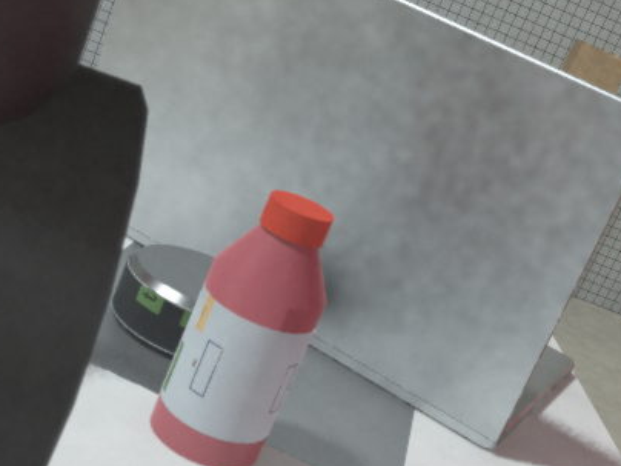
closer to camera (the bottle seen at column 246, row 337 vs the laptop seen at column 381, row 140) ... bottle
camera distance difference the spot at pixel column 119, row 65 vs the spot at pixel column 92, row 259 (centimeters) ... 47.2
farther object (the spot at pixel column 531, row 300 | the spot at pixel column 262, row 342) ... spot at pixel column 531, row 300
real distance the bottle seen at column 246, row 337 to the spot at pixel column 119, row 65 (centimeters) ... 28.7
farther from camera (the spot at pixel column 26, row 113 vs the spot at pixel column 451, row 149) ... spot at pixel column 451, row 149
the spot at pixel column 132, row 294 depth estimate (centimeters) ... 57.7
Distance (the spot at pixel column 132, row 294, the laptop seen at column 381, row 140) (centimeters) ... 16.4
